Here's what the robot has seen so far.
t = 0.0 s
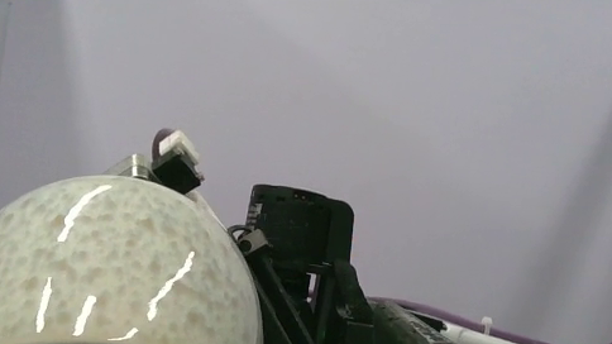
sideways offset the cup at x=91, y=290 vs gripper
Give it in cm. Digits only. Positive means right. -3.2
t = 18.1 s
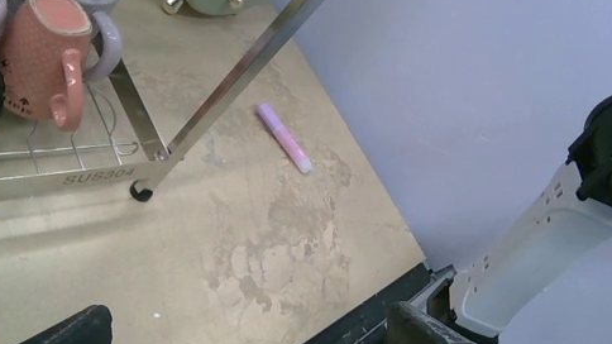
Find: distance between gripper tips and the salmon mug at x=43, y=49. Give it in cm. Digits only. 31.7
